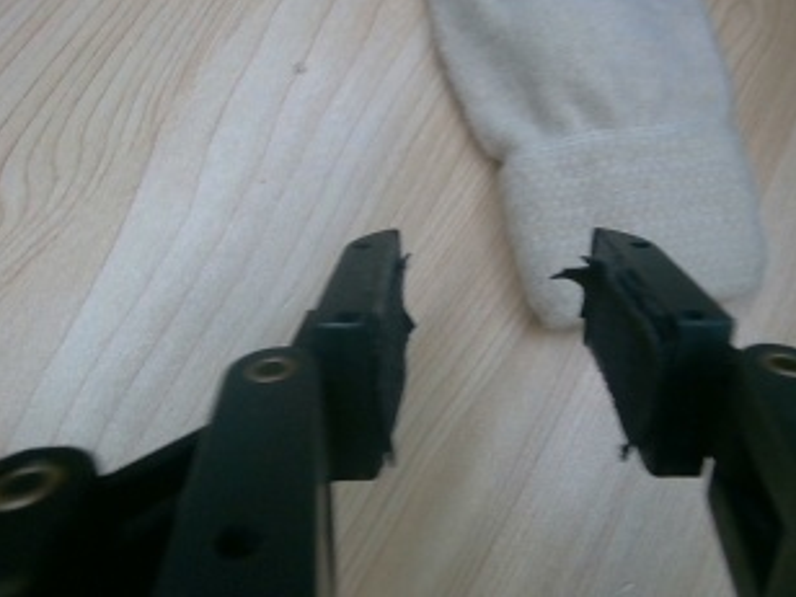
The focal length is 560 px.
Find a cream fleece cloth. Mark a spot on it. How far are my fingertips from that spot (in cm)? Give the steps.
Where the fingertips would meet: at (485, 262), depth ≈ 10.8 cm
Cream fleece cloth: at (587, 73), depth ≈ 16.5 cm
Ahead = object depth - fingertip depth = 16.5 - 10.8 = 5.7 cm
Right of the fingertips ≈ 3.3 cm
Down from the fingertips ≈ -5.8 cm
Total distance = √(ahead² + right² + down²) = √(5.7² + 3.3² + (-5.8)²) = 8.8 cm
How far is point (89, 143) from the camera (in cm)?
16.7
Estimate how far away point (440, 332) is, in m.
0.163
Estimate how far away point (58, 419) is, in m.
0.146
